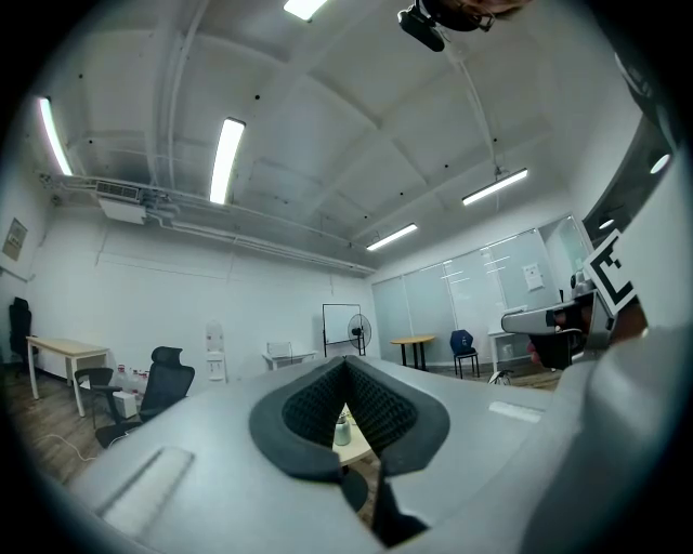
### Looking at this photo, is the spot at x=325, y=326 or the spot at x=397, y=176 farther from where the picture was taken?
the spot at x=325, y=326

### What's the range from the camera to the spot at x=278, y=229, in centimeters? Say it as you would aloud.
three hundred forty-six centimetres

### Between the spot at x=454, y=266 and the spot at x=454, y=180, which is further from where the shot was taken?
the spot at x=454, y=266

### What distance is the spot at x=468, y=241 from the camera at, in centimeters? Say it as you would aloud.
three hundred six centimetres

